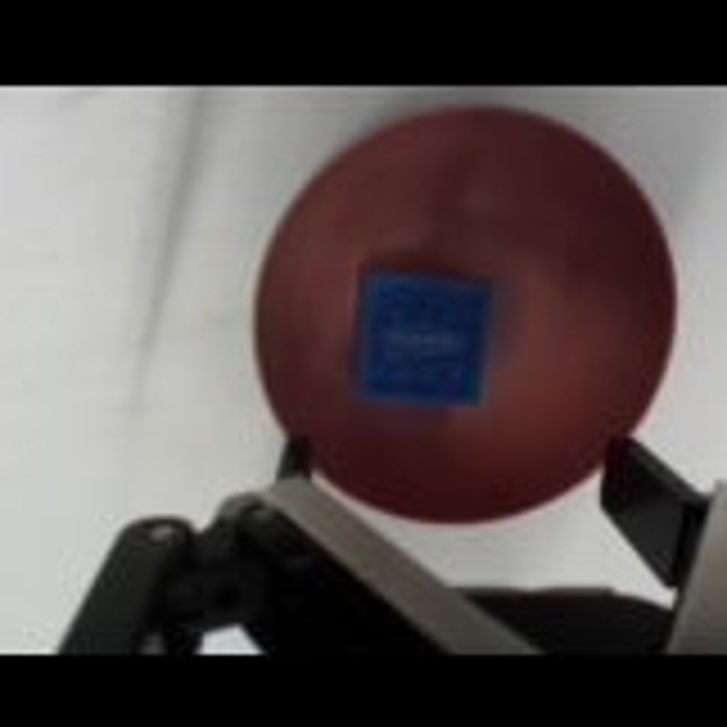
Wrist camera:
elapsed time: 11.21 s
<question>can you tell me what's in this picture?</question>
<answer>a robot gripper is reaching toward a dark red bowl with a blue block in it, on a white surface.</answer>
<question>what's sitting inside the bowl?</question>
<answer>a blue block</answer>
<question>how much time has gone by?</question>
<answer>11.21 s</answer>
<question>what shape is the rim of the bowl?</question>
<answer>round</answer>
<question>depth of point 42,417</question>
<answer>29.2 cm</answer>
